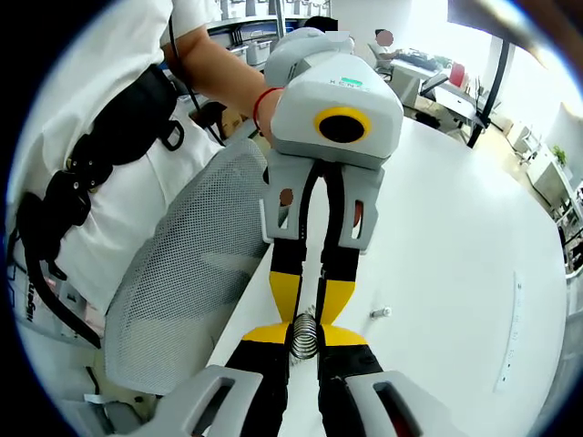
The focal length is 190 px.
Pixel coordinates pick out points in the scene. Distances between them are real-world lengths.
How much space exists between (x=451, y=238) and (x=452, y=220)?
0.156ft

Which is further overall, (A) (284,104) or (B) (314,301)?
(B) (314,301)

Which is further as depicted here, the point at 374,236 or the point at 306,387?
the point at 374,236

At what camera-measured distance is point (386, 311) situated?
208mm

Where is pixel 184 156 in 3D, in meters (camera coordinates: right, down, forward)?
(-0.134, -0.089, 0.184)

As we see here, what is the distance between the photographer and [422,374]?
0.196 meters

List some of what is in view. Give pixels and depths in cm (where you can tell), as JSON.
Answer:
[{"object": "thin metal pin", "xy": [381, 312], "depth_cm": 21.7}, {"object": "grey mesh chair", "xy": [183, 274]}, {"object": "spring", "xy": [305, 340], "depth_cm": 9.6}]

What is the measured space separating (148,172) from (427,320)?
41.8cm

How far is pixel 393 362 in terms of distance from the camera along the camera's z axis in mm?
216

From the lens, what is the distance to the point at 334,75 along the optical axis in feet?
0.205

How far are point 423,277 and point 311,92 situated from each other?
32.1 centimetres

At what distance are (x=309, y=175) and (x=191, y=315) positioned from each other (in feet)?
0.894

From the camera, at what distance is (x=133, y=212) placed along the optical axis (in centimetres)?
13.2

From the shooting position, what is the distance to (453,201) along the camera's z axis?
340mm

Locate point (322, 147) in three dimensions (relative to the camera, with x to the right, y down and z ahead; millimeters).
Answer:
(13, -50, 106)

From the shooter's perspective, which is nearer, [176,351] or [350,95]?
[350,95]

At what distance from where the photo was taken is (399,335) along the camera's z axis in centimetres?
23.6

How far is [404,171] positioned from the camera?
385mm
